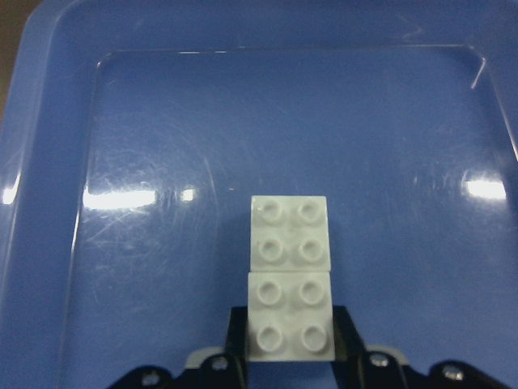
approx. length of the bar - 62 mm
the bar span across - 32 mm
